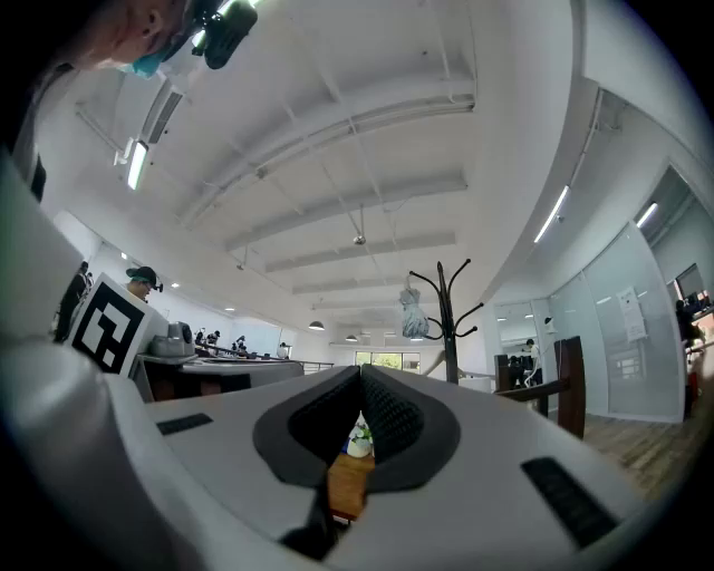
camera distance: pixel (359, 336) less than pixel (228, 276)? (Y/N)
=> N.
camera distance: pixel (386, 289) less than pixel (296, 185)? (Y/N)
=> N.
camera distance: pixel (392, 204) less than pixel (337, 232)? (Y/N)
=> Y.
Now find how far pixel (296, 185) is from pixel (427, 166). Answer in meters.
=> They're about 2.01 m apart.
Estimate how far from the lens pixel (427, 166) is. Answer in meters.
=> I'd say 1.94 m.
